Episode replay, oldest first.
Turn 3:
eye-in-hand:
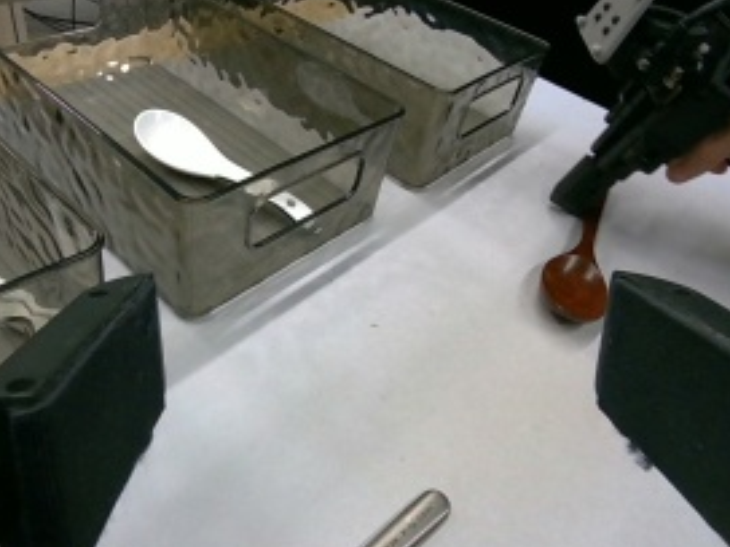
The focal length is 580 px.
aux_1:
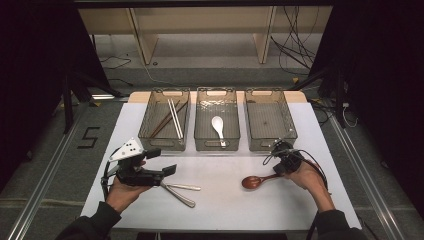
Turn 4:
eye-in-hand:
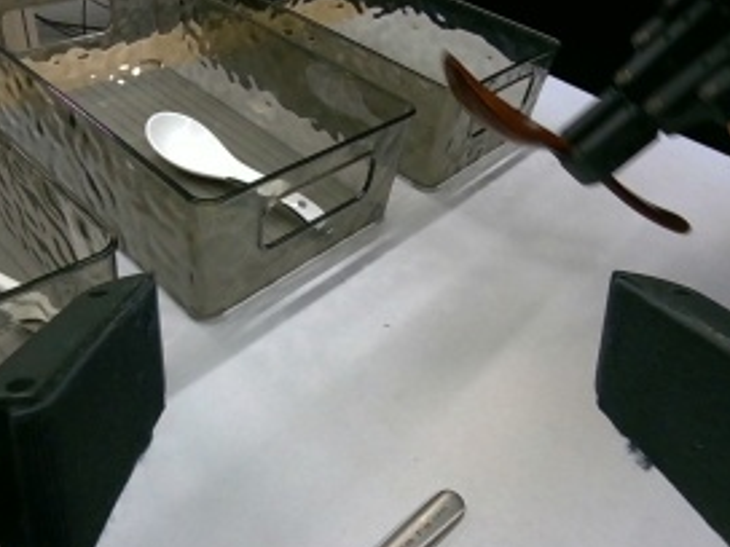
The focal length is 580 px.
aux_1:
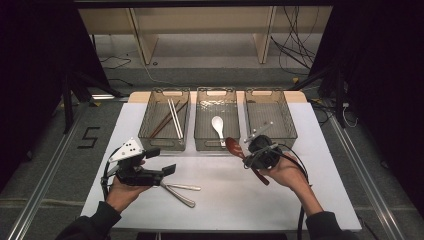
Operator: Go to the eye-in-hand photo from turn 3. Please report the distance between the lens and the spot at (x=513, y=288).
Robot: Depth: 35.5 cm.
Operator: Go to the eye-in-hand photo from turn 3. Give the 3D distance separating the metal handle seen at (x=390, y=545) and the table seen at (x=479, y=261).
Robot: ~19.0 cm
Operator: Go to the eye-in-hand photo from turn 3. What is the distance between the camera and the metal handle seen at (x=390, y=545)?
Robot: 22.8 cm or so.
